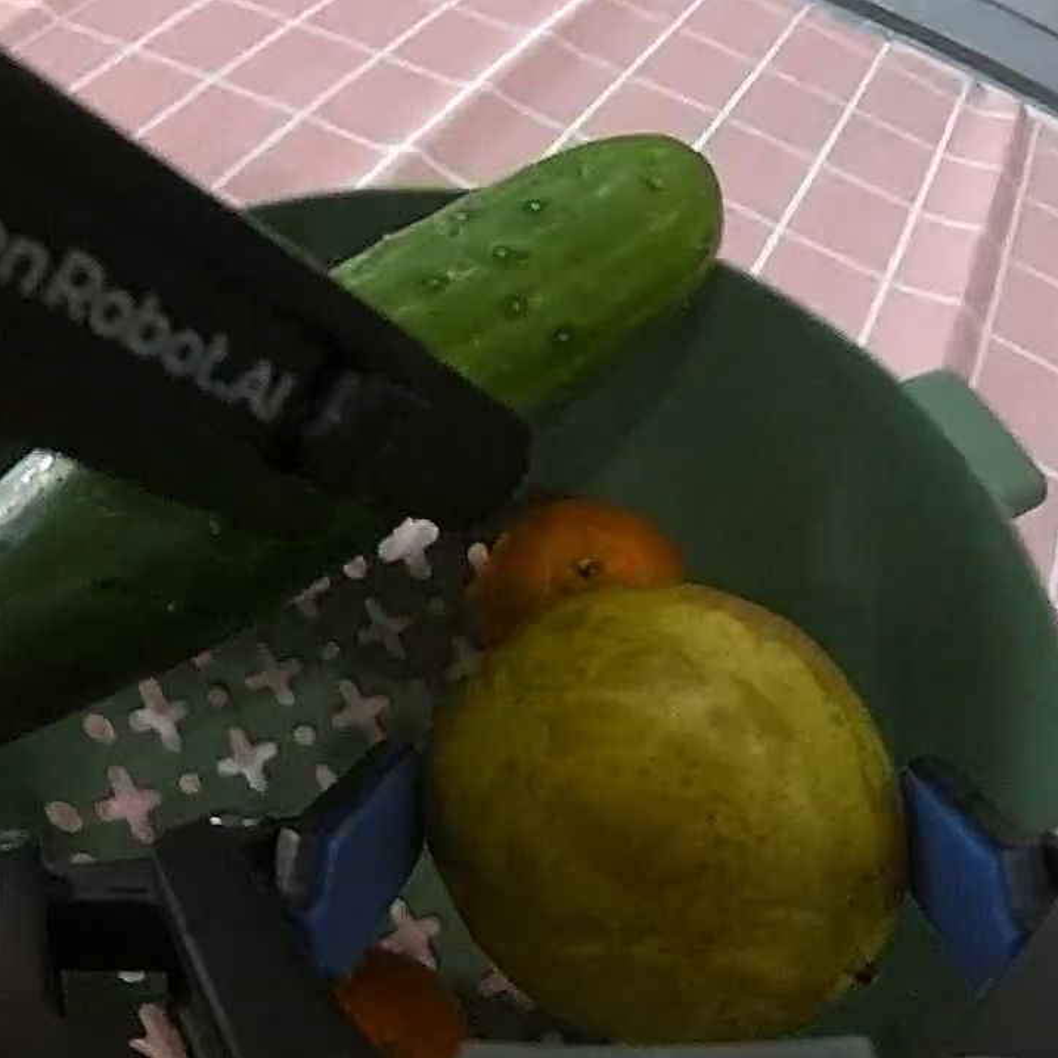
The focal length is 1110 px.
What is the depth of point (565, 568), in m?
0.197
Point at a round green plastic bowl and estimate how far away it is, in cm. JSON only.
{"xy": [825, 490], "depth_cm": 21.3}
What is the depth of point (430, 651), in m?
0.235
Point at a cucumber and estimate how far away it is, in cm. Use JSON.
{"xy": [71, 583], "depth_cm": 12.0}
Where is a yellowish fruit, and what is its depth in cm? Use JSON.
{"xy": [661, 803], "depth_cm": 11.3}
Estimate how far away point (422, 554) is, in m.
0.244
